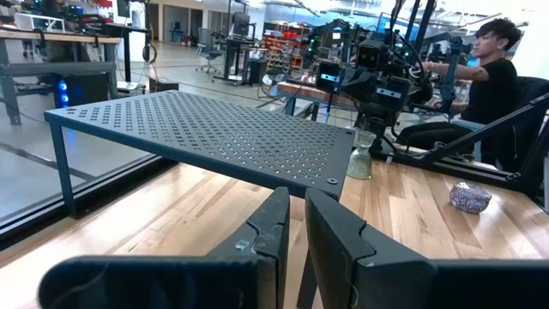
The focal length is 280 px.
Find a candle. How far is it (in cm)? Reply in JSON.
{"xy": [470, 196], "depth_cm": 49.9}
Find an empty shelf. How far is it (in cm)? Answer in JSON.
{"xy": [214, 132], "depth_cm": 30.5}
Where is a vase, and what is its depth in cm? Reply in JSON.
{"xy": [360, 160], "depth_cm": 58.3}
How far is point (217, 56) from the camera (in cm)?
382.5
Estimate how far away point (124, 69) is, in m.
3.03
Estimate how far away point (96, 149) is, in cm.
231.1
